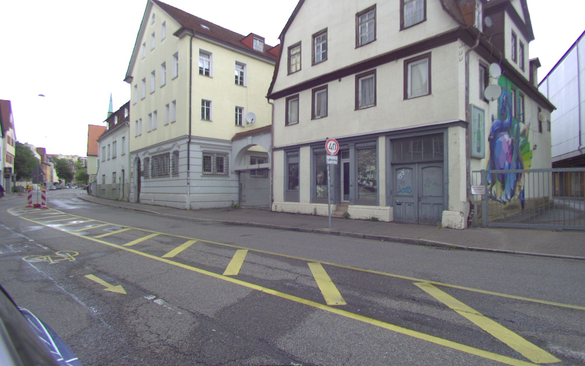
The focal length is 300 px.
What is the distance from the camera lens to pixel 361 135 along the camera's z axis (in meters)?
13.3

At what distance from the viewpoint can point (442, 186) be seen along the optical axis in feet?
36.6

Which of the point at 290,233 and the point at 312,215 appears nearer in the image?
the point at 290,233

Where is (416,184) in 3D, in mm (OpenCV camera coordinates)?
(4993, 80, 11864)

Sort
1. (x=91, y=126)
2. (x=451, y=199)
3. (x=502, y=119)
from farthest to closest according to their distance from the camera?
(x=91, y=126), (x=502, y=119), (x=451, y=199)

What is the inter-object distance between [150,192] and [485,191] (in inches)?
874

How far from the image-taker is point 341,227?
434 inches

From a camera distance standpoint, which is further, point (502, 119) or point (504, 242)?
point (502, 119)

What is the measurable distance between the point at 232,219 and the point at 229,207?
6.59 m

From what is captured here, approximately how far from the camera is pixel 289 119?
17.1 metres

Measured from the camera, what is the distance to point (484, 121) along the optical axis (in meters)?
11.5

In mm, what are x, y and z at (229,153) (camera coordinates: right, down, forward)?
(-4058, -1885, 21025)

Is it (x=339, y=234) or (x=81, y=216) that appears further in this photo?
(x=81, y=216)

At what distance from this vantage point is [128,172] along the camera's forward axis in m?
28.2

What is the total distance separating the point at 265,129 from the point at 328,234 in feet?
32.7

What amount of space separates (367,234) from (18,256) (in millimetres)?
8865

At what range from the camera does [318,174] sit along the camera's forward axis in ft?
50.9

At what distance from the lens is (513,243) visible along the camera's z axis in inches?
320

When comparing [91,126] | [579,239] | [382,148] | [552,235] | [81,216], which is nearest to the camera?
[579,239]

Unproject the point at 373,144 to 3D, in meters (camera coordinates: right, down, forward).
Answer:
(3.69, -1.58, 13.11)

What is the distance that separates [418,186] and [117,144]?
3053 cm

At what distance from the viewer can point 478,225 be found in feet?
35.7

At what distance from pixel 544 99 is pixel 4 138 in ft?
203
